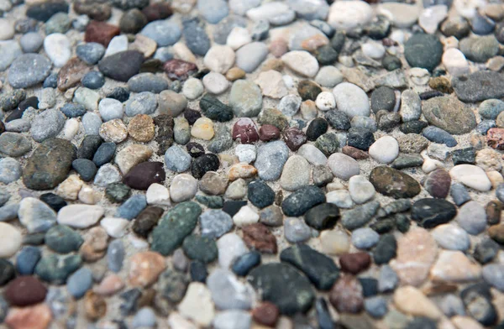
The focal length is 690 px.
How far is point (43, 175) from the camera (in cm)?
40.8
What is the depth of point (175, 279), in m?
0.363
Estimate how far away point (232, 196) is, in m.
0.404
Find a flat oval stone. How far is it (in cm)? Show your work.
Pixel: (283, 287)
Edge pixels: (252, 269), (312, 304)
Apparent span = √((312 − 252)² + (304 − 269)²) = 69 px
Physical span ≈ 3.6 cm
Depth = focal length × physical span / apparent span = 690 × 3.6 / 69 = 36.0 cm
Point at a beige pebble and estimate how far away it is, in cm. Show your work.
Pixel: (415, 303)
Edge pixels: (394, 292), (440, 315)
Apparent span = √((440 − 394)² + (315 − 292)²) = 51 px
Physical span ≈ 2.6 cm
Depth = focal length × physical span / apparent span = 690 × 2.6 / 51 = 35.2 cm
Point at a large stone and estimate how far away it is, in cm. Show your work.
Pixel: (449, 115)
Edge pixels: (422, 104), (475, 125)
Apparent span = √((475 − 422)² + (125 − 104)²) = 57 px
Physical span ≈ 3.6 cm
Depth = focal length × physical span / apparent span = 690 × 3.6 / 57 = 43.6 cm
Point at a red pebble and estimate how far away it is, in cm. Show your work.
Pixel: (101, 33)
Edge pixels: (84, 34), (120, 32)
Apparent span = √((120 − 84)² + (34 − 32)²) = 36 px
Physical span ≈ 2.6 cm
Depth = focal length × physical span / apparent span = 690 × 2.6 / 36 = 49.8 cm
